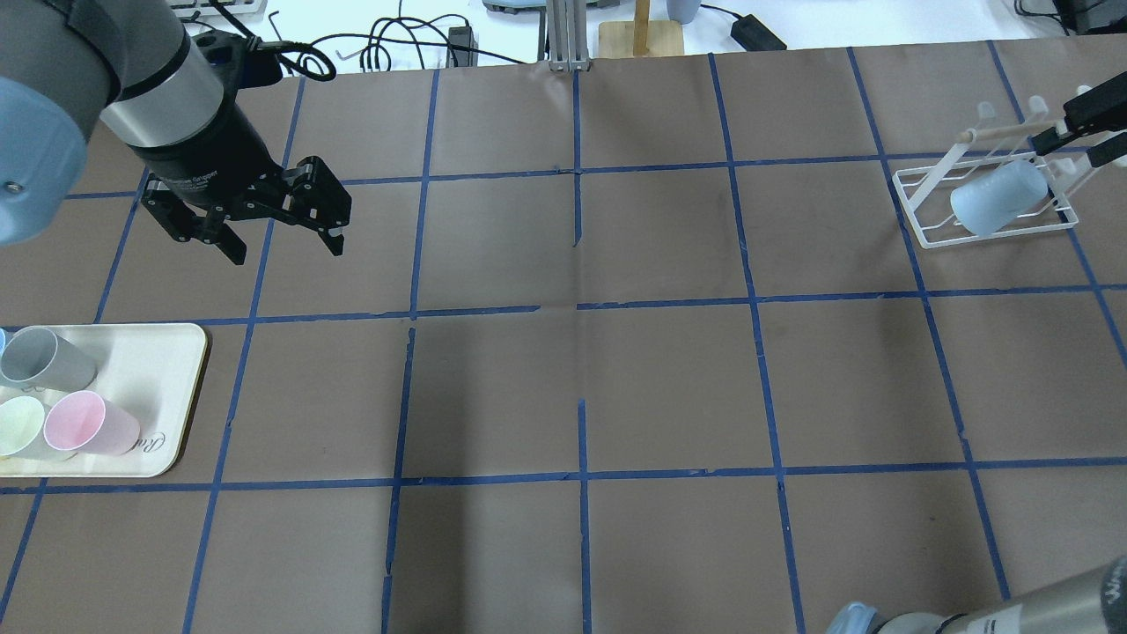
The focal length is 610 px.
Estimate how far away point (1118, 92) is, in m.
0.545
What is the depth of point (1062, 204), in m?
0.901
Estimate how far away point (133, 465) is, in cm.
82.0
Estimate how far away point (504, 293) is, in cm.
90.1
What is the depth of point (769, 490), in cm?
76.7
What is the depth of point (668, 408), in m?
0.816
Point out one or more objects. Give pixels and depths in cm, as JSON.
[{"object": "cream white cup", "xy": [23, 419], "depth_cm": 80.5}, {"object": "aluminium frame post", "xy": [566, 20], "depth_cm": 97.3}, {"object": "wooden mug tree stand", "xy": [642, 36], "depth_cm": 114.1}, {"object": "cream serving tray", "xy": [156, 369], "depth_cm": 87.5}, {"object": "pink cup", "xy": [80, 420], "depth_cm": 80.7}, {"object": "black power adapter", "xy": [753, 35], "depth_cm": 115.6}]
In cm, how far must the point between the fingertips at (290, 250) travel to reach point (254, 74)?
15.7
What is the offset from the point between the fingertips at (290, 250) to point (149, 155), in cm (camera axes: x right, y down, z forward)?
-2.6, -4.7, -15.3
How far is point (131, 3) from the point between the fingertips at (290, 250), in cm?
25.6
